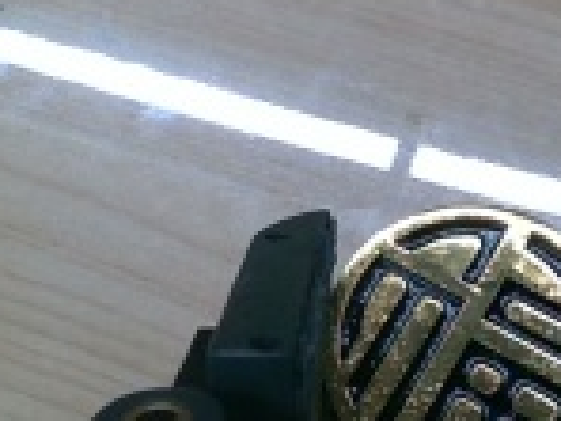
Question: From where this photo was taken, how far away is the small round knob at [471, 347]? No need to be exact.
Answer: 8 centimetres or so.

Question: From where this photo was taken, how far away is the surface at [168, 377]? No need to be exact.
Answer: 13 centimetres or so.

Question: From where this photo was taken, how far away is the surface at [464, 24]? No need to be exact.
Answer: 14 centimetres or so.

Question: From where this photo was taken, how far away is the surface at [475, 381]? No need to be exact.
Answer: 8 centimetres or so.

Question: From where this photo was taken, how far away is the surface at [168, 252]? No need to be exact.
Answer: 14 centimetres or so.

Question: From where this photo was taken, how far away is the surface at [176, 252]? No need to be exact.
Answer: 14 centimetres or so.

